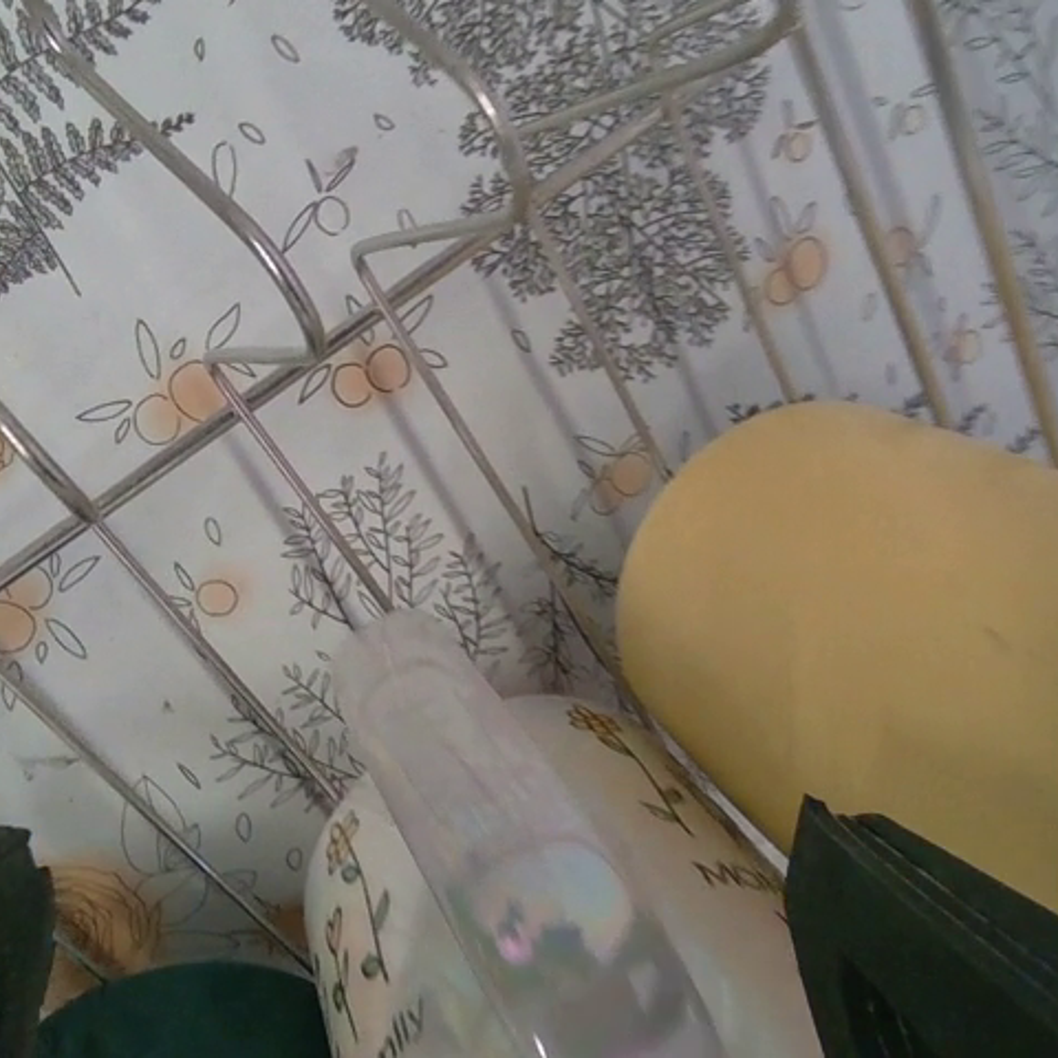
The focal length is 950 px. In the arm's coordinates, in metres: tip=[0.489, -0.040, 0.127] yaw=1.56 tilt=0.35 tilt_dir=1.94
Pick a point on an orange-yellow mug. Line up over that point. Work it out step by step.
Orange-yellow mug: at (981, 640)
Going straight down, the gripper lands at: (272, 545)
Gap right in the image ~ 0.076 m
Gap up in the image ~ 0.010 m, ignoring height (the point only appears below the landing spot because of the viewpoint)
Image right, in the arm's axes = (cos(yaw), sin(yaw)) = (cos(1.56), sin(1.56)) = (0.011, 1.000)
Image up, in the arm's axes = (-sin(yaw), cos(yaw)) = (-1.000, 0.011)
Move = gap right * image right + gap up * image up = 0.076 * (0.011, 1.000) + 0.010 * (-1.000, 0.011) = (-0.009, 0.076) m
Target = tip + move = (0.489, -0.040) + (-0.009, 0.076) = (0.480, 0.036) m
Distance to move = sqrt((-0.009)**2 + 0.076**2) = 0.077 m
Lined up already (within 0.02 m)? 0.077 >= 0.02, so no
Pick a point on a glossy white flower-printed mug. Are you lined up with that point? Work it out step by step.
Glossy white flower-printed mug: at (371, 909)
Going straight down, the gripper lands at: (272, 545)
Gap right in the image ~ 0.005 m
Gap up in the image ~ -0.048 m
Image right, in the arm's axes = (cos(yaw), sin(yaw)) = (cos(1.56), sin(1.56)) = (0.011, 1.000)
Image up, in the arm's axes = (-sin(yaw), cos(yaw)) = (-1.000, 0.011)
Move = gap right * image right + gap up * image up = 0.005 * (0.011, 1.000) + (-0.048) * (-1.000, 0.011) = (0.048, 0.004) m
Target = tip + move = (0.489, -0.040) + (0.048, 0.004) = (0.537, -0.036) m
Distance to move = sqrt(0.048**2 + 0.004**2) = 0.048 m
Lined up (within 0.02 m)? 0.048 >= 0.02, so no
